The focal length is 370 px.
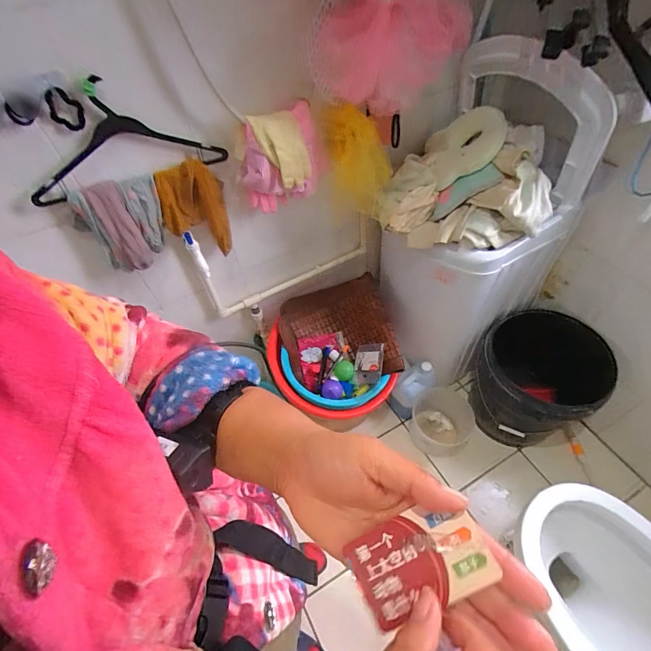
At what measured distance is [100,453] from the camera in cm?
22.1

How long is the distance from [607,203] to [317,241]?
834mm

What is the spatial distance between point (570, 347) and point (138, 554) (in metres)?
1.373

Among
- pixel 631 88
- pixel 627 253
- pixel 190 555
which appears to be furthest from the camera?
pixel 627 253

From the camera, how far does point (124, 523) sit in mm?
227

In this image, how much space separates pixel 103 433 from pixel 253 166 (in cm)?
77.3

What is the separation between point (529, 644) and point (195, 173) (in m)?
0.955

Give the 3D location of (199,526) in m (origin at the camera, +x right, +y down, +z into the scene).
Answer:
(-0.093, 0.148, 0.271)

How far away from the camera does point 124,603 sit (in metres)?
0.218

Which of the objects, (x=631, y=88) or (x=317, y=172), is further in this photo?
(x=317, y=172)

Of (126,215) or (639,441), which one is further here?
(639,441)

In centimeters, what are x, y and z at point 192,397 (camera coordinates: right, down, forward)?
(-10.7, 5.8, 29.6)

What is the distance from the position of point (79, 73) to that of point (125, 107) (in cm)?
8.4

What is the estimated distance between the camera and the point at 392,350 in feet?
3.933

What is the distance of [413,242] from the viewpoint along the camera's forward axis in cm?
102.4

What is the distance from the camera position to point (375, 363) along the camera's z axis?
3.984 ft

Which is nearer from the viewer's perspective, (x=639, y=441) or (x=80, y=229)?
(x=80, y=229)

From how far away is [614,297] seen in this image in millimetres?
1172

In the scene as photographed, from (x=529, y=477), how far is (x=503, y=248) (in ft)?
3.076

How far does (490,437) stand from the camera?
1.466m

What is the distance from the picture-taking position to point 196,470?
272 millimetres

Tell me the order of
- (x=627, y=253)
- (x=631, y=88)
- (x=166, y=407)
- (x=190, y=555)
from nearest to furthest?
1. (x=190, y=555)
2. (x=166, y=407)
3. (x=631, y=88)
4. (x=627, y=253)

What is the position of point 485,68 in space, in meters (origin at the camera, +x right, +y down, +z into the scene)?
(0.438, -0.704, 1.010)
